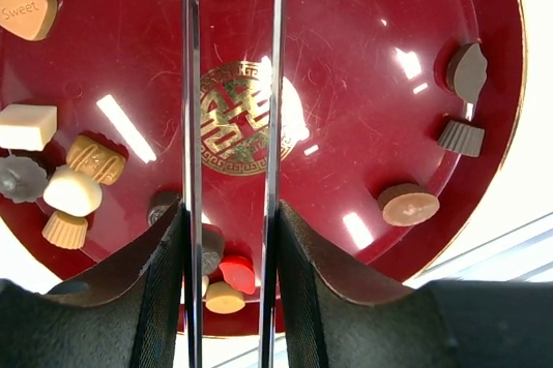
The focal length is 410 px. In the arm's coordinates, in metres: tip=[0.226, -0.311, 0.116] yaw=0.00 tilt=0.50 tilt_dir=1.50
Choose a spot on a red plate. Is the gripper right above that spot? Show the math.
Red plate: pixel (375, 32)
Where the gripper would land: (225, 132)
Offset right in the picture: about 0.082 m
Offset up in the picture: about 0.058 m
Picture right, in the arm's axes = (cos(yaw), sin(yaw)) = (cos(0.00), sin(0.00)) = (1.000, 0.000)
Picture up, in the arm's axes = (-sin(yaw), cos(yaw)) = (0.000, 1.000)
Move = offset right * picture right + offset up * picture up = 0.082 * (1.000, 0.000) + 0.058 * (0.000, 1.000) = (0.082, 0.058) m
New position = tip + move = (0.226, -0.311) + (0.082, 0.058) = (0.308, -0.253) m
Length of the move = sqrt(0.082^2 + 0.058^2) = 0.100 m
Lined up (within 0.02 m)? 0.100 >= 0.02, so no
